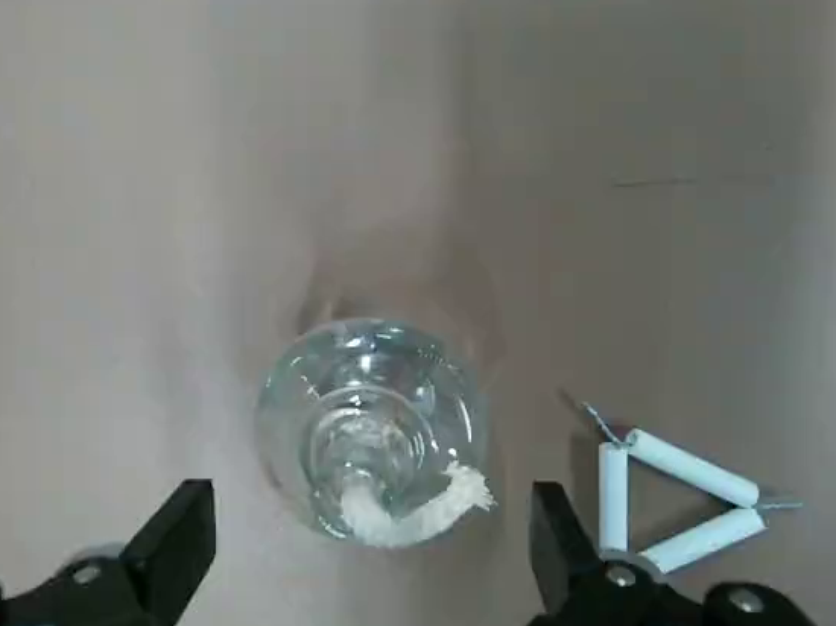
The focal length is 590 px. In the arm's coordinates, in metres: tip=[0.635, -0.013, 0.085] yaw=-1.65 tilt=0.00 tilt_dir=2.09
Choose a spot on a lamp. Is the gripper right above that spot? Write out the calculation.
Lamp: pixel (368, 427)
Spot straight below the gripper: (376, 489)
Gap right in the image ≈ -0.005 m
Gap up in the image ≈ 0.003 m
Image right, in the arm's axes = (cos(yaw), sin(yaw)) = (cos(-1.65), sin(-1.65)) = (-0.079, -0.997)
Image up, in the arm's axes = (-sin(yaw), cos(yaw)) = (0.997, -0.079)
Move = gap right × image right + gap up × image up = -0.005 × (-0.079, -0.997) + 0.003 × (0.997, -0.079) = (0.003, 0.005) m
New position = tip + move = (0.635, -0.013) + (0.003, 0.005) = (0.638, -0.008) m
Length of the move = √(0.003² + 0.005²) = 0.006 m
Lined up (within 0.02 m)? 0.006 < 0.02, so yes
